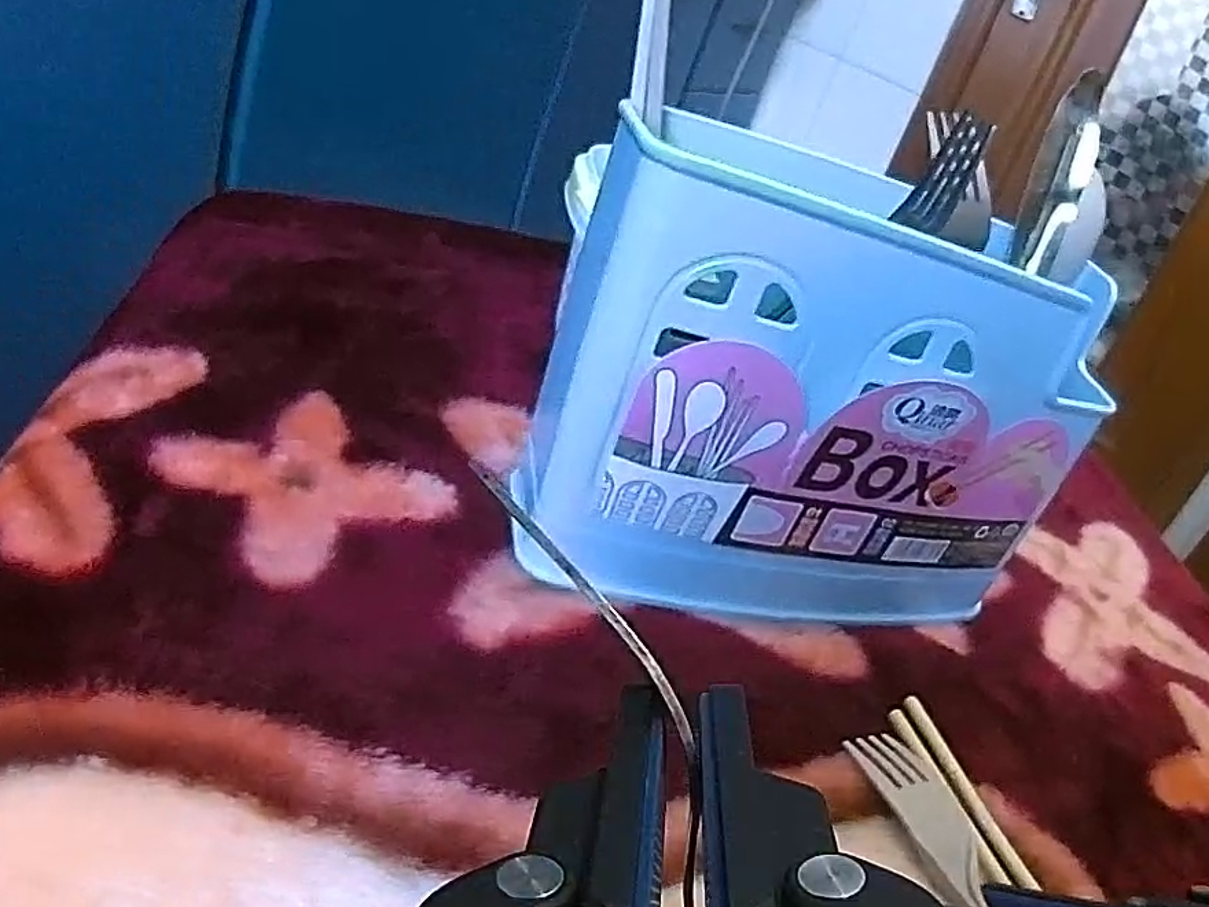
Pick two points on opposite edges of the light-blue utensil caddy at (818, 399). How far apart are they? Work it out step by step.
Real size ≈ 15.7 cm
Edges: (746, 618), (893, 178)
Size in pixels = √((893 - 746)² + (618 - 178)²) = 464 px
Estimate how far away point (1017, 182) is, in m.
1.44
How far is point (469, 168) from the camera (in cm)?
86.1
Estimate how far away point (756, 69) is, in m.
1.44
